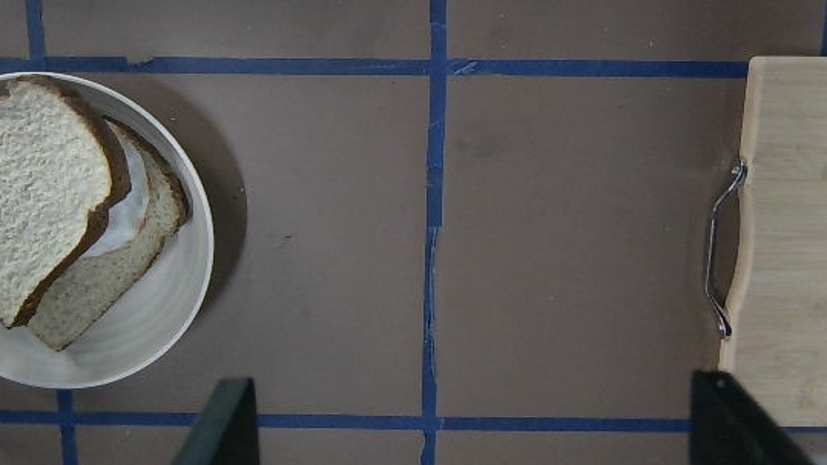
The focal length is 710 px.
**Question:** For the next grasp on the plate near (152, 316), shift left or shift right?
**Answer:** Left for the plate near (152, 316).

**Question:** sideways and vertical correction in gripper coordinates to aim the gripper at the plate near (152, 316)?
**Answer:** Go 18.2 cm to the left and 8.6 cm down.

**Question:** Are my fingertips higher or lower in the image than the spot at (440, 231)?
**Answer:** The fingertips are lower in the image.

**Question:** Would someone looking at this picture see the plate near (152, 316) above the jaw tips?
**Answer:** Yes.

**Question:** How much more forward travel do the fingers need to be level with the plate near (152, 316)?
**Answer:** Looks like 28.9 cm.

